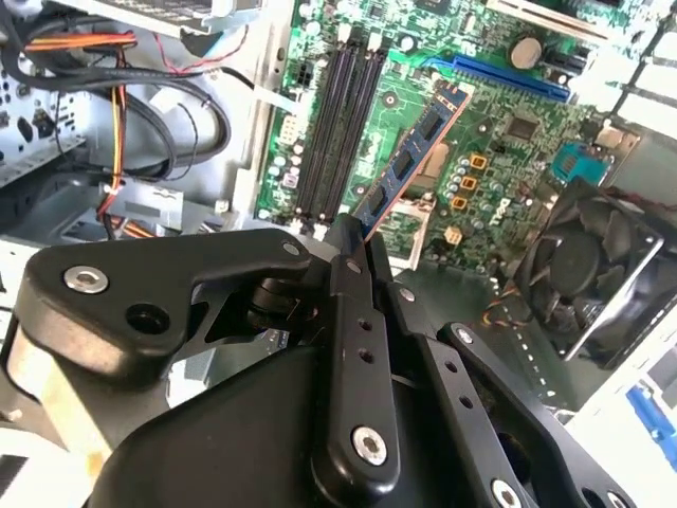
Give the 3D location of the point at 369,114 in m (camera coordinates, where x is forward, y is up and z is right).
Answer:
(0.316, 0.105, 0.024)

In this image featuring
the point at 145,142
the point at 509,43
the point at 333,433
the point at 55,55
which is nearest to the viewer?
the point at 333,433

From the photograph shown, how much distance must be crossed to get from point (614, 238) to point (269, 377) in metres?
0.244

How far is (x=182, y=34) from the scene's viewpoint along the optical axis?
18.0 cm

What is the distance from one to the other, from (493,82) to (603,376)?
211 mm

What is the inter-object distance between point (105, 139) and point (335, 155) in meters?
0.188

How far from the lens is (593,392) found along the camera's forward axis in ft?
0.826

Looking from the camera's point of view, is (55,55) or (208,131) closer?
(55,55)

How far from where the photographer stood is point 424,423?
81mm

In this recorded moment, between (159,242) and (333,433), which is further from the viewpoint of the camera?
(159,242)

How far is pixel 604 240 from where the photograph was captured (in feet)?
0.822

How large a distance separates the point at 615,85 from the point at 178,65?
0.319 metres

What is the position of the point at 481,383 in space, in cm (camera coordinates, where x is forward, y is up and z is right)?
(10.1, -3.2, 3.5)

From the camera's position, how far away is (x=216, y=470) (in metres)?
0.057

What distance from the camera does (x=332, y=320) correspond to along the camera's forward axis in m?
0.092

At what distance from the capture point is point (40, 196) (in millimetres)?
276

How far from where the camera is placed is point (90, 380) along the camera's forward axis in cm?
6.7

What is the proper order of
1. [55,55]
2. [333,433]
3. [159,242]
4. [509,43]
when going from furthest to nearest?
[509,43] → [55,55] → [159,242] → [333,433]

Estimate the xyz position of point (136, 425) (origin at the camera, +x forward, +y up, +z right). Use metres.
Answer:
(0.064, -0.027, -0.031)

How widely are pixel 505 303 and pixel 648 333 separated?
0.430 feet

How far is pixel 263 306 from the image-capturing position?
0.107 m

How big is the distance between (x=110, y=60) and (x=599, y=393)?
39.1cm

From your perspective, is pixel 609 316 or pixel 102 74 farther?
pixel 102 74
